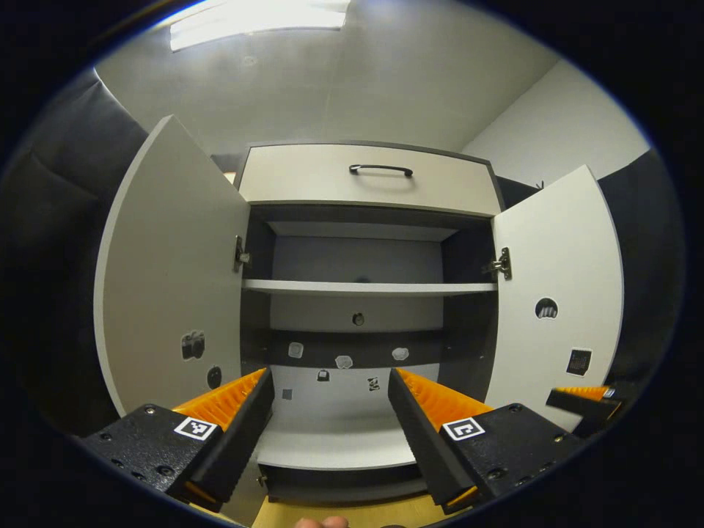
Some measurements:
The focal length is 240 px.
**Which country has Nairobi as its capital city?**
Kenya

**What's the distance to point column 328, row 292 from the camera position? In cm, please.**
roughly 41.4 cm

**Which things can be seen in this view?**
There is a cabinet with two open doors, a drawer with a handle, a shelf, hinges, small stickers, gripper jaws with square markers, and a bright ceiling light.

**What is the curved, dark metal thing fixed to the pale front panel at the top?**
It is a drawer handle.

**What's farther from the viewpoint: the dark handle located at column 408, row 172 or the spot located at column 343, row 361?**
the spot located at column 343, row 361

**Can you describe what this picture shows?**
A gripper with black and orange jaws faces an open, mostly empty cabinet with white doors and a closed drawer on top.

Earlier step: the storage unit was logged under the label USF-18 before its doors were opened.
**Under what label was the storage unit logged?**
USF-18

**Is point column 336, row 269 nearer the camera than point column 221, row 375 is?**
nope

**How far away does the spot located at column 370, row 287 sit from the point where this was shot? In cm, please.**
roughly 38.2 cm

